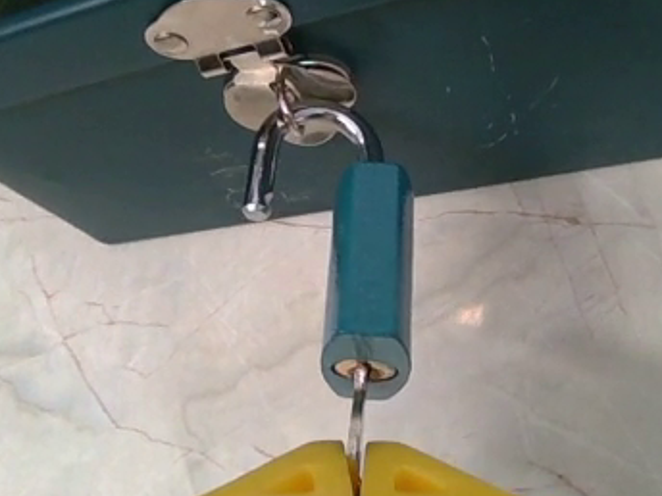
Compute the depth of the spot at x=385, y=248 in camera coordinates.
1. 2 centimetres 2. 6 centimetres 3. 10 centimetres 4. 4 centimetres
3
What's the distance from my viewpoint to the spot at x=453, y=237?
1. 15 centimetres 2. 31 centimetres 3. 10 centimetres 4. 22 centimetres
1
Report the depth value at the spot at x=516, y=354.
1. 6 centimetres 2. 14 centimetres
2
How much greater is the camera distance to the spot at x=549, y=302 than to the spot at x=289, y=62?
1. 2 centimetres 2. 1 centimetre
1
Distance of the spot at x=453, y=237 relative to the spot at x=204, y=304?
1. 2 centimetres 2. 3 centimetres 3. 6 centimetres 4. 1 centimetre
3
In the actual world, the spot at x=289, y=62 is how far from the spot at x=549, y=302?
1. 4 centimetres 2. 6 centimetres 3. 2 centimetres
2
Depth to the spot at x=241, y=441, please.
1. 15 centimetres 2. 4 centimetres 3. 8 centimetres
1
Range to the spot at x=204, y=304?
1. 12 centimetres 2. 17 centimetres
2
